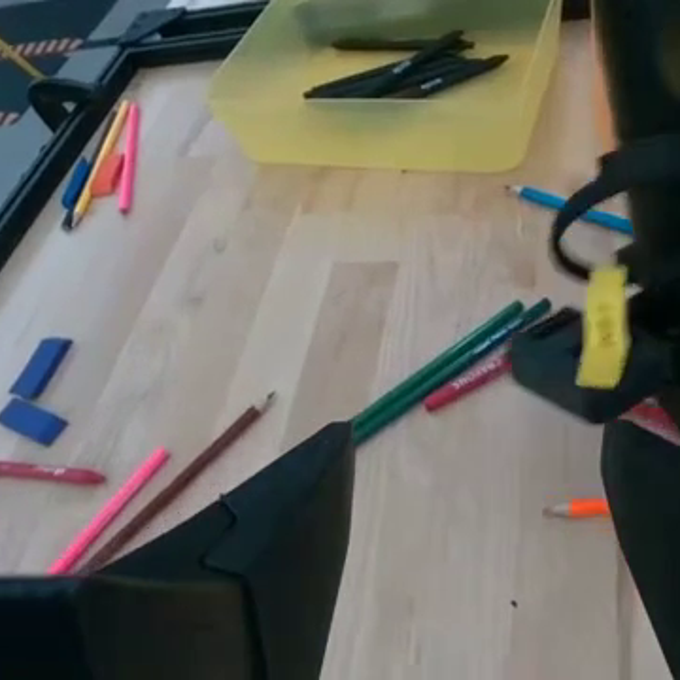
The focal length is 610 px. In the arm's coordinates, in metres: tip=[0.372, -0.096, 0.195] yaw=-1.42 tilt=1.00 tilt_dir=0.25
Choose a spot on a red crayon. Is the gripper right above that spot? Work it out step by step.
Red crayon: pixel (25, 471)
Where the gripper would land: (520, 661)
Error right in the image ≈ -0.295 m
Error up in the image ≈ 0.114 m
Image right, in the arm's axes = (cos(yaw), sin(yaw)) = (cos(-1.42), sin(-1.42)) = (0.150, -0.989)
Image up, in the arm's axes = (-sin(yaw), cos(yaw)) = (0.989, 0.150)
Move = error right × image right + error up × image up = -0.295 × (0.150, -0.989) + 0.114 × (0.989, 0.150) = (0.068, 0.309) m
Target = tip + move = (0.372, -0.096) + (0.068, 0.309) = (0.440, 0.213) m
Distance to move = √(0.068² + 0.309²) = 0.316 m
Lined up (within 0.02 m)? 0.316 ≥ 0.02, so no
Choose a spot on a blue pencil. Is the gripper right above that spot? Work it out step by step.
Blue pencil: pixel (531, 197)
Where the gripper would land: (520, 661)
Error right in the image ≈ 0.034 m
Error up in the image ≈ 0.289 m
Image right, in the arm's axes = (cos(yaw), sin(yaw)) = (cos(-1.42), sin(-1.42)) = (0.150, -0.989)
Image up, in the arm's axes = (-sin(yaw), cos(yaw)) = (0.989, 0.150)
Move = error right × image right + error up × image up = 0.034 × (0.150, -0.989) + 0.289 × (0.989, 0.150) = (0.291, 0.010) m
Target = tip + move = (0.372, -0.096) + (0.291, 0.010) = (0.663, -0.086) m
Distance to move = √(0.291² + 0.010²) = 0.291 m
Lined up (within 0.02 m)? 0.291 ≥ 0.02, so no
